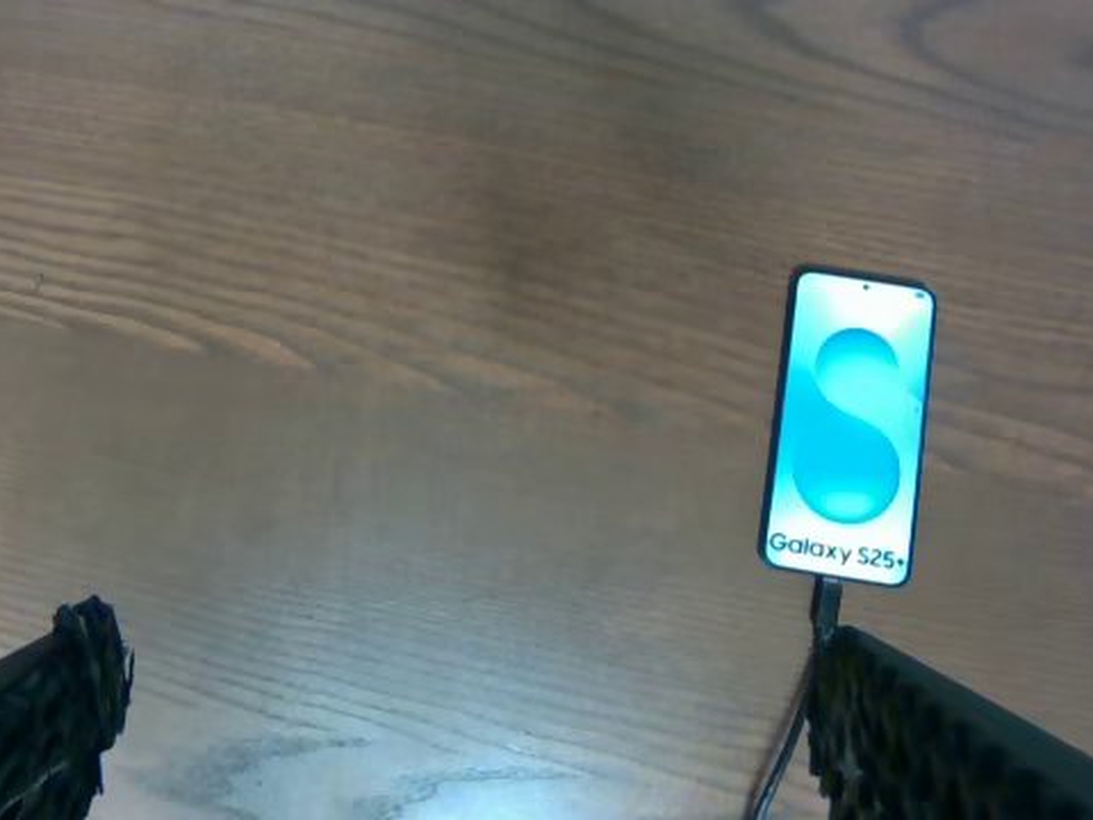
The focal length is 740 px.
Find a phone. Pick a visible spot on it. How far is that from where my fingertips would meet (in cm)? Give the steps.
Where the fingertips would meet: pixel (460, 672), depth ≈ 9.5 cm
Phone: pixel (843, 468), depth ≈ 37.5 cm
Forward = object depth − fingertip depth = 37.5 − 9.5 = 28.0 cm
Right of the fingertips ≈ 19.2 cm
Down from the fingertips ≈ -0.5 cm
Straight-line distance = √(forward² + right² + down²) = √(28.0² + 19.2² + (-0.5)²) = 34.0 cm
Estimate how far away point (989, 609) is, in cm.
37.5
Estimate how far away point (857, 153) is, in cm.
40.5
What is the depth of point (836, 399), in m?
0.380
